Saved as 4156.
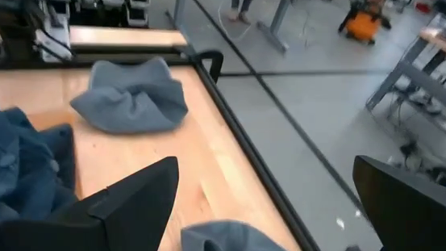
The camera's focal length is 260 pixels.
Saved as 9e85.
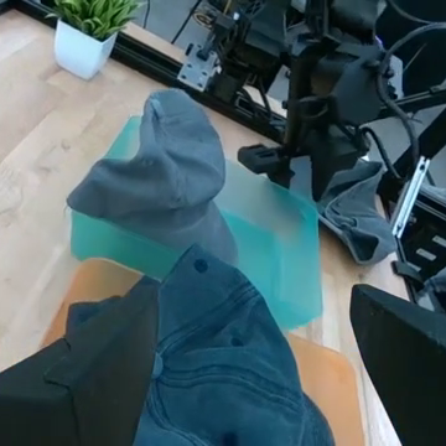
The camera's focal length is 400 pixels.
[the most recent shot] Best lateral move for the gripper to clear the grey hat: right.
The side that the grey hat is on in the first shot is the left.
